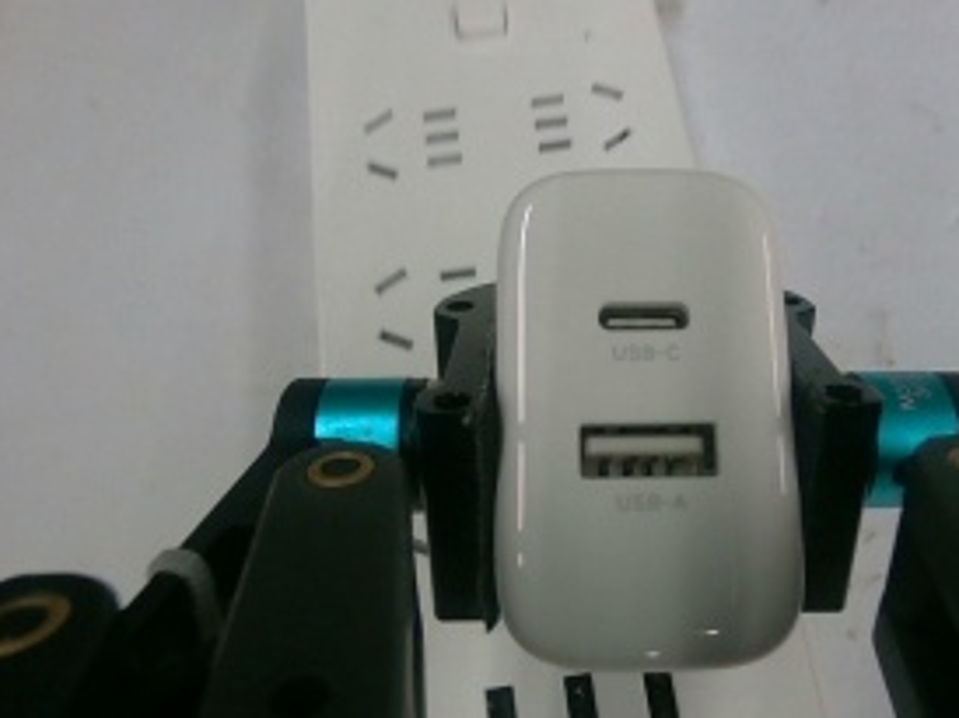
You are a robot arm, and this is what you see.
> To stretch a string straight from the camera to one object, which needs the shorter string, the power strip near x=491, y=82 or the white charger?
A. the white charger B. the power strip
A. the white charger
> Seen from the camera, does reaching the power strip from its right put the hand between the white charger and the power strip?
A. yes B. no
A. yes
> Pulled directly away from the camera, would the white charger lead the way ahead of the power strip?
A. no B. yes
A. no
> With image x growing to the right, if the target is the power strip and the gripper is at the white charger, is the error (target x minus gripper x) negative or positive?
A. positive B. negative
B. negative
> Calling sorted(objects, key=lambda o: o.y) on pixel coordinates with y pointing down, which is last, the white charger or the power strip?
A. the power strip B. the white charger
B. the white charger
